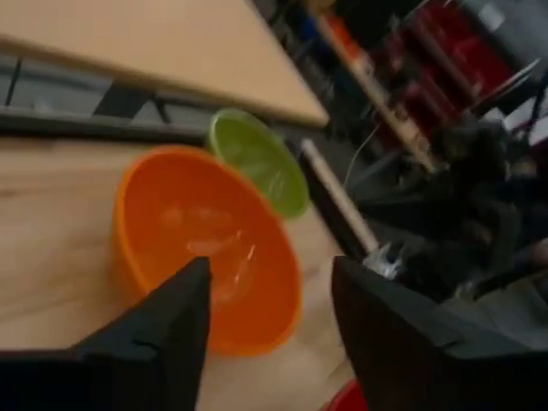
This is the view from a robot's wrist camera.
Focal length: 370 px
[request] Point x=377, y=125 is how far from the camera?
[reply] 141.7 inches
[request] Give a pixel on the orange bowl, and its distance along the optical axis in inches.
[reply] x=200, y=244, 17.0 inches
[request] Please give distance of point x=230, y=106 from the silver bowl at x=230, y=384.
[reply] No silver bowl in view, so I can't say.
